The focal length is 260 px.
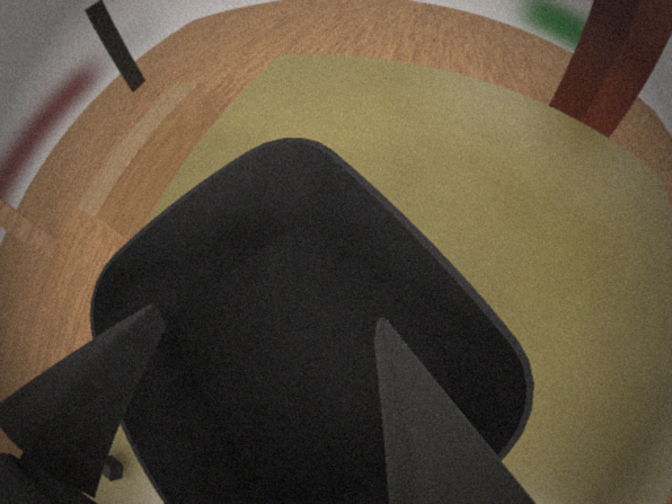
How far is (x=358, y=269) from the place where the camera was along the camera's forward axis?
7.45 inches

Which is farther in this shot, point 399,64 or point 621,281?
point 399,64

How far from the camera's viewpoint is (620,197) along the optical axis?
0.199 m

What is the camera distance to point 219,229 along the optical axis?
0.155 meters

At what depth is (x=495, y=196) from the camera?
21.0 cm

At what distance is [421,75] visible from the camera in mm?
301

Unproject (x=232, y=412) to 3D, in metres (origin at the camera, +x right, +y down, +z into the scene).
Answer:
(-0.073, 0.113, 0.152)

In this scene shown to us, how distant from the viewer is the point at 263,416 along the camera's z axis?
0.150 m

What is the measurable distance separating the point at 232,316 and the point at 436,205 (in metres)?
0.186

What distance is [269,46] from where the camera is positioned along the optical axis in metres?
1.820

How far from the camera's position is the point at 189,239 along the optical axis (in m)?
0.143

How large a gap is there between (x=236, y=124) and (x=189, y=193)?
0.678 feet

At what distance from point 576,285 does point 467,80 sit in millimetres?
310

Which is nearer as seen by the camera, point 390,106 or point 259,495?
point 259,495

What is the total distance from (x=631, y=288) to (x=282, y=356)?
1.190ft

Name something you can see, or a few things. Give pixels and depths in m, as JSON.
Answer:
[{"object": "bin", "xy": [295, 334], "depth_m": 0.174}]

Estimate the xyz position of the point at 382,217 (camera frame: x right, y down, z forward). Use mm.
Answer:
(21, -16, 116)

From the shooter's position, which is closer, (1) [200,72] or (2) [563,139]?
(2) [563,139]
